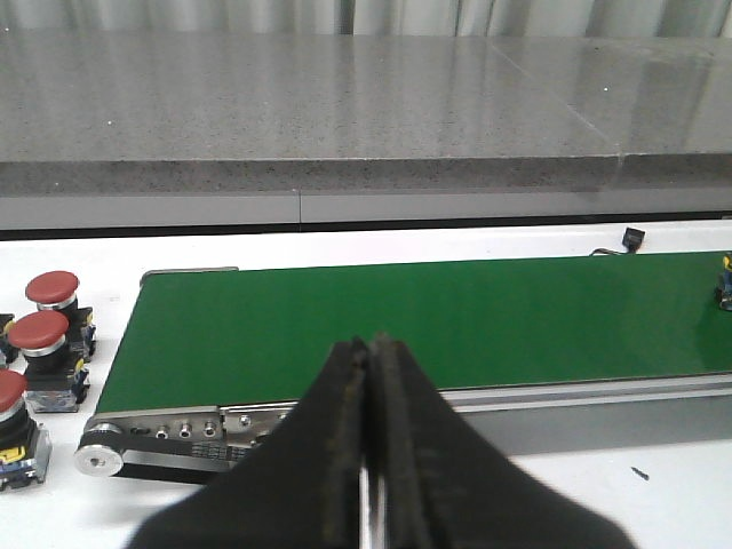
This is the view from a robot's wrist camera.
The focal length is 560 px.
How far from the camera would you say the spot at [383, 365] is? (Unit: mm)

102

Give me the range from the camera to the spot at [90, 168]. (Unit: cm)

59.6

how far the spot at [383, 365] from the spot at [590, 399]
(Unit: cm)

33.0

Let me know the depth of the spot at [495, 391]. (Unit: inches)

14.7

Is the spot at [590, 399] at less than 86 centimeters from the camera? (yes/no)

yes

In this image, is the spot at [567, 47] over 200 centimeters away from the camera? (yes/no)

no

